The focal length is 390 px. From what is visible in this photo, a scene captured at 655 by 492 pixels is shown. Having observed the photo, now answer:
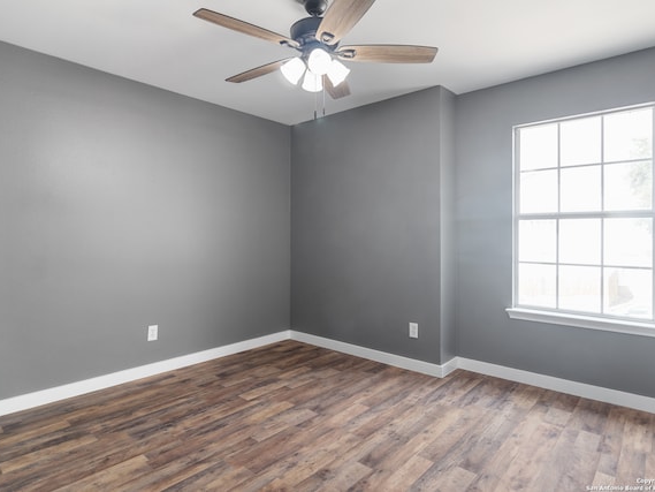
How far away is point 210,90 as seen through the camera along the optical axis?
3442 mm

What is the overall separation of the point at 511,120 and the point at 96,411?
384 cm

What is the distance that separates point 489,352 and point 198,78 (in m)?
3.36

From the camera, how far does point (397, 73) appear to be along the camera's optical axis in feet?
10.1

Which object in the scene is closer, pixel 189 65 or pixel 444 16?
pixel 444 16

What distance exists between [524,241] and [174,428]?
2976 mm

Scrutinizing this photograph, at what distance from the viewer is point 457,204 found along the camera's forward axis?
11.8 feet

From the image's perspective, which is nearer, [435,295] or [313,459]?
[313,459]

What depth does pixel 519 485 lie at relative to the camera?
1.93m

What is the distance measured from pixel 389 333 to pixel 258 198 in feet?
6.43

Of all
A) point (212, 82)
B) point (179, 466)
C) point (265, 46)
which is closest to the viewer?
point (179, 466)

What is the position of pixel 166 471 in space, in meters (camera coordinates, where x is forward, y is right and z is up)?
(1.99, -0.82, -1.15)

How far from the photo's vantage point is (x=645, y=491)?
1.90 m

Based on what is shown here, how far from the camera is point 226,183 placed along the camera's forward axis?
392 centimetres

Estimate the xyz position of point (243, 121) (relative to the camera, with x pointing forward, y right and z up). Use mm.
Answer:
(4054, -875, 1291)

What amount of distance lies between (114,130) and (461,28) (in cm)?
265

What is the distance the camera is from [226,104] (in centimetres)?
380

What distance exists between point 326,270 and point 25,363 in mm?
2672

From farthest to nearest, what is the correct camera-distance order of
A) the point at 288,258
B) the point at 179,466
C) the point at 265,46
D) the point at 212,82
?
the point at 288,258, the point at 212,82, the point at 265,46, the point at 179,466

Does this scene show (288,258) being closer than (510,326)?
No

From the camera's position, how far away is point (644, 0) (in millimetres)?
2177

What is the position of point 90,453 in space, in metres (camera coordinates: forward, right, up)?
(2.13, -1.31, -1.14)

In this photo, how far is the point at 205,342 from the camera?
3.73 m
